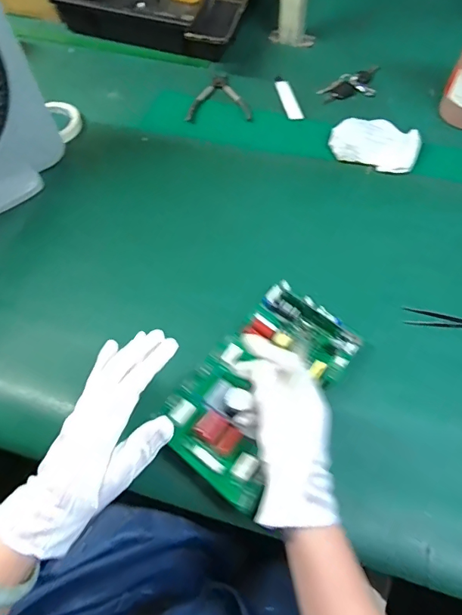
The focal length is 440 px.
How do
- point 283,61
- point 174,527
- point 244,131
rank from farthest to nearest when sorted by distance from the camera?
point 283,61, point 244,131, point 174,527

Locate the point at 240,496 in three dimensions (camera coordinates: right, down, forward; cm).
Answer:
(1.0, 16.9, 42.3)

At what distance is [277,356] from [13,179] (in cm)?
47.3

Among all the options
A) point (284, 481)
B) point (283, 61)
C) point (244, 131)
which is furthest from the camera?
point (283, 61)

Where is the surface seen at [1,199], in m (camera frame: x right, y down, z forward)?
(-0.328, -0.157, 0.636)

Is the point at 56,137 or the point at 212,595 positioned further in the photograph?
the point at 56,137

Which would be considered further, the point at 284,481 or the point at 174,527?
the point at 174,527

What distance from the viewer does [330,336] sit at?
1.634ft

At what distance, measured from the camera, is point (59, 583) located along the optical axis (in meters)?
0.481

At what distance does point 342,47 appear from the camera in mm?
808

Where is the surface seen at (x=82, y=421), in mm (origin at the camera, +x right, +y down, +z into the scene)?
(-128, 97, 405)

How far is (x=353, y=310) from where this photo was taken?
572mm

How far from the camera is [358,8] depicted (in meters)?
0.865

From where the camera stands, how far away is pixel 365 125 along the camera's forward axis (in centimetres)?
66.4

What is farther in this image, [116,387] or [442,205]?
[442,205]

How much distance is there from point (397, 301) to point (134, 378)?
34.5 centimetres

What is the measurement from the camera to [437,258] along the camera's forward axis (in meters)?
0.579

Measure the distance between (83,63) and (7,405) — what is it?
0.650m

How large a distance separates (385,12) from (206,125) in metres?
0.512

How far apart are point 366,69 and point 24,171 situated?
621 mm

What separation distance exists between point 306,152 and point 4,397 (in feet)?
1.737

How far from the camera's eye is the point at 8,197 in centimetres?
63.9

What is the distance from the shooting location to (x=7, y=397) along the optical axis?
1.678 ft
